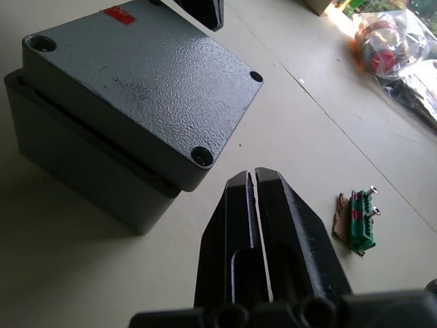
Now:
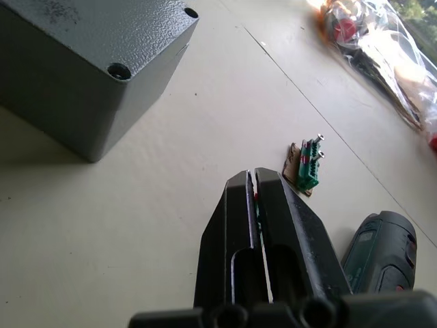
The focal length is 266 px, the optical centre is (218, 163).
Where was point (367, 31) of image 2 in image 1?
[407, 61]
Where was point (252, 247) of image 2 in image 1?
on the gripper
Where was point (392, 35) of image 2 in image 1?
[434, 63]
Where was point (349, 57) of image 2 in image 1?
[389, 89]
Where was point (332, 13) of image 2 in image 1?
[370, 44]
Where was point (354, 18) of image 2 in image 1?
[393, 48]
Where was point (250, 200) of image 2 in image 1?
on the gripper
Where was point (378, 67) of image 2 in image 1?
[421, 99]
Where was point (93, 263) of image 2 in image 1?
out of view
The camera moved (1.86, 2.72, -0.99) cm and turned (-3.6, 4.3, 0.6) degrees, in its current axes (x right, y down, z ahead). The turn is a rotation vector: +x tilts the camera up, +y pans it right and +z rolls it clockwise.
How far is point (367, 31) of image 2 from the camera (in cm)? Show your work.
In image 1: (407, 61)
Lens distortion: too large to triangulate
Estimated depth ≈ 40.2 cm
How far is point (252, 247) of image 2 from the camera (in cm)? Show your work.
In image 1: it moves with the camera, so can't triangulate
Estimated depth ≈ 6.5 cm
